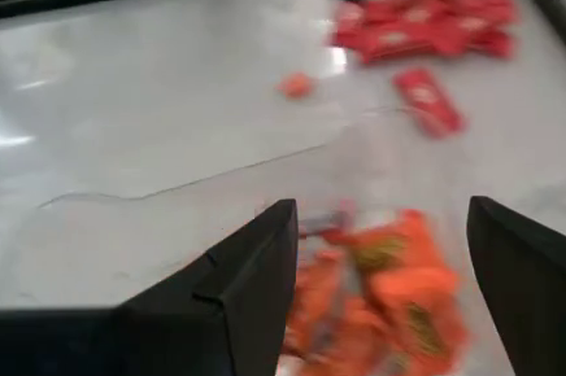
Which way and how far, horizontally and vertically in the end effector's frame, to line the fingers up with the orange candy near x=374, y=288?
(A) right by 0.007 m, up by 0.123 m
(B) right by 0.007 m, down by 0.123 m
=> B
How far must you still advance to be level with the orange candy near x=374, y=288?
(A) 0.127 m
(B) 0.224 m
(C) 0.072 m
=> A
